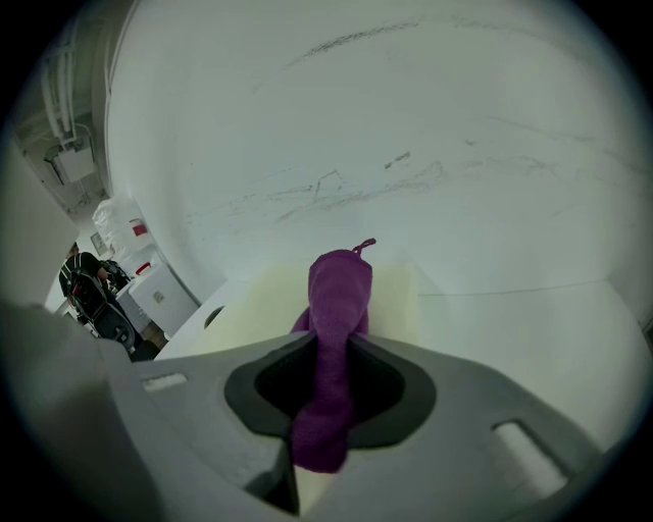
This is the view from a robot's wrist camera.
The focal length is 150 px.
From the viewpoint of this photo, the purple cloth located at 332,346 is 9.6 cm away.
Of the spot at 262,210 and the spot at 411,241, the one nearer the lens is the spot at 411,241.
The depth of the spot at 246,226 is 24.5 cm.
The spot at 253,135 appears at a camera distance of 15.0 cm.
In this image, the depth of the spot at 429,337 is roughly 14.6 cm.
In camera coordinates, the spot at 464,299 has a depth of 16.2 cm.
